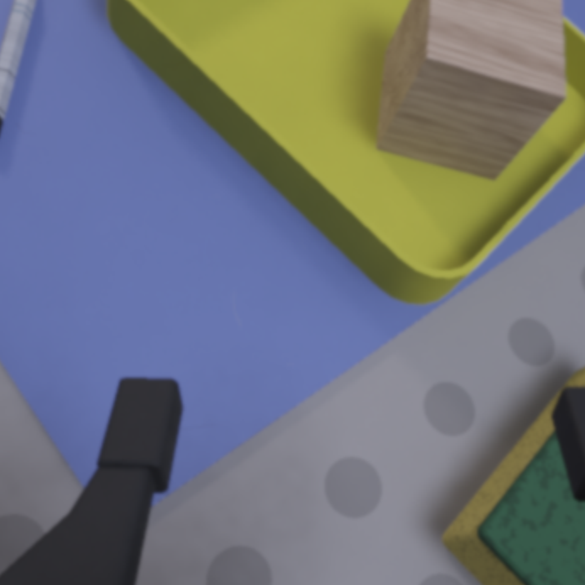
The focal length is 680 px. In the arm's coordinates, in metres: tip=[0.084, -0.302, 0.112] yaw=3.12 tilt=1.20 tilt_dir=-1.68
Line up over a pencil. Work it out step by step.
Pencil: pixel (7, 61)
Going straight down, the gripper lands at: (256, 493)
Offset right in the image ≈ -0.107 m
Offset up in the image ≈ 0.155 m
Image right, in the arm's axes = (cos(yaw), sin(yaw)) = (cos(3.12), sin(3.12)) = (-1.000, 0.022)
Image up, in the arm's axes = (-sin(yaw), cos(yaw)) = (-0.022, -1.000)
Move = offset right × image right + offset up × image up = -0.107 × (-1.000, 0.022) + 0.155 × (-0.022, -1.000) = (0.104, -0.157) m
New position = tip + move = (0.084, -0.302) + (0.104, -0.157) = (0.188, -0.459) m
Length of the move = √(0.104² + (-0.157)²) = 0.188 m
Lined up to begin with (within 0.02 m)? 0.188 ≥ 0.02, so no
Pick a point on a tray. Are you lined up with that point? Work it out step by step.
Tray: pixel (323, 83)
Going straight down, the gripper lands at: (256, 493)
Offset right in the image ≈ 0.019 m
Offset up in the image ≈ 0.178 m
Image right, in the arm's axes = (cos(yaw), sin(yaw)) = (cos(3.12), sin(3.12)) = (-1.000, 0.022)
Image up, in the arm's axes = (-sin(yaw), cos(yaw)) = (-0.022, -1.000)
Move = offset right × image right + offset up × image up = 0.019 × (-1.000, 0.022) + 0.178 × (-0.022, -1.000) = (-0.023, -0.178) m
New position = tip + move = (0.084, -0.302) + (-0.023, -0.178) = (0.061, -0.480) m
Length of the move = √((-0.023)² + (-0.178)²) = 0.179 m
Lined up (within 0.02 m)? 0.179 ≥ 0.02, so no
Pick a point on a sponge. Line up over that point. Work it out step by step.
Sponge: pixel (557, 533)
Going straight down, the gripper lands at: (256, 493)
Offset right in the image ≈ 0.093 m
Offset up in the image ≈ -0.012 m
Image right, in the arm's axes = (cos(yaw), sin(yaw)) = (cos(3.12), sin(3.12)) = (-1.000, 0.022)
Image up, in the arm's axes = (-sin(yaw), cos(yaw)) = (-0.022, -1.000)
Move = offset right × image right + offset up × image up = 0.093 × (-1.000, 0.022) + (-0.012) × (-0.022, -1.000) = (-0.093, 0.014) m
New position = tip + move = (0.084, -0.302) + (-0.093, 0.014) = (-0.009, -0.288) m
Length of the move = √((-0.093)² + 0.014²) = 0.094 m
Lined up to begin with (within 0.02 m)? 0.094 ≥ 0.02, so no
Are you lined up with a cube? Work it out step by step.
Cube: pixel (472, 68)
Going straight down, the gripper lands at: (256, 493)
Offset right in the image ≈ 0.061 m
Offset up in the image ≈ 0.147 m
Image right, in the arm's axes = (cos(yaw), sin(yaw)) = (cos(3.12), sin(3.12)) = (-1.000, 0.022)
Image up, in the arm's axes = (-sin(yaw), cos(yaw)) = (-0.022, -1.000)
Move = offset right × image right + offset up × image up = 0.061 × (-1.000, 0.022) + 0.147 × (-0.022, -1.000) = (-0.064, -0.146) m
New position = tip + move = (0.084, -0.302) + (-0.064, -0.146) = (0.020, -0.448) m
Length of the move = √((-0.064)² + (-0.146)²) = 0.159 m
Lined up (within 0.02 m)? 0.159 ≥ 0.02, so no
